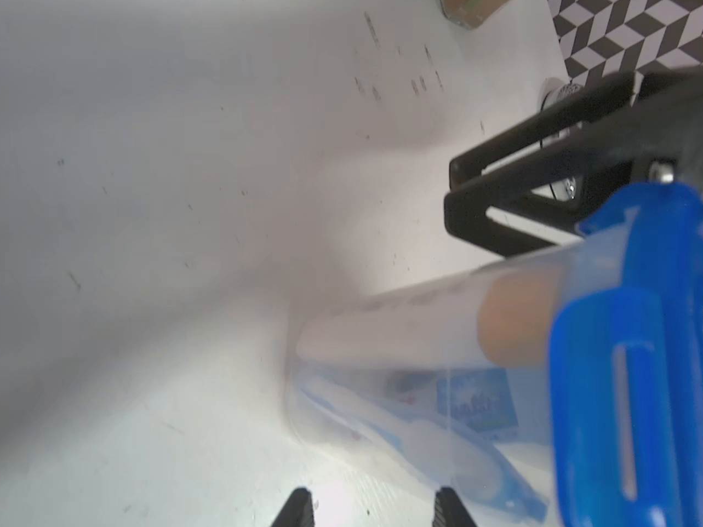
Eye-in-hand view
In the real scene, pixel column 5, row 517 and pixel column 261, row 27 are separated by 21.4 centimetres, point to point.
In the real scene, pixel column 158, row 424 and pixel column 140, row 309 are separated by 4.1 centimetres, point to point.
In the real scene, pixel column 122, row 510 and pixel column 399, row 235 are separated by 18.4 centimetres, point to point.
